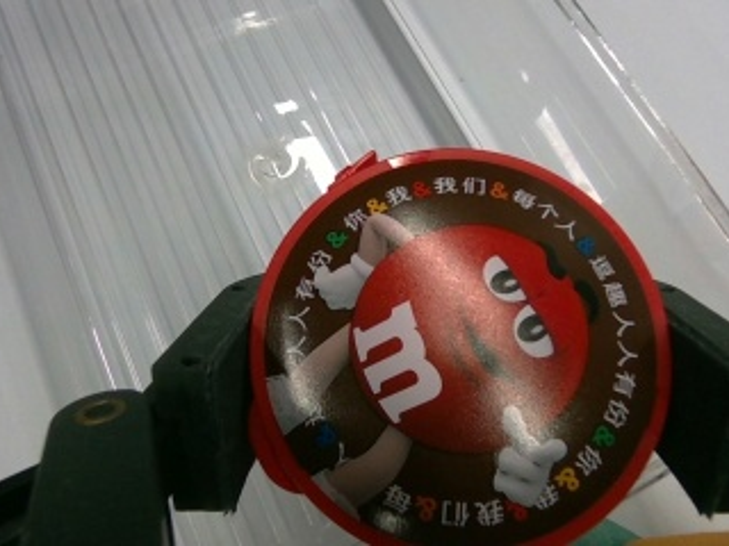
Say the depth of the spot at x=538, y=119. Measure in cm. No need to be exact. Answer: Around 20 centimetres.
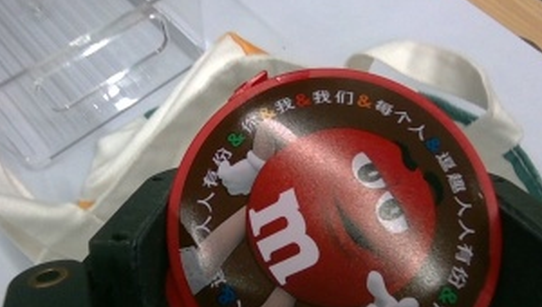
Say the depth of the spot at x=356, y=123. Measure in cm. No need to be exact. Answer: Around 8 centimetres.
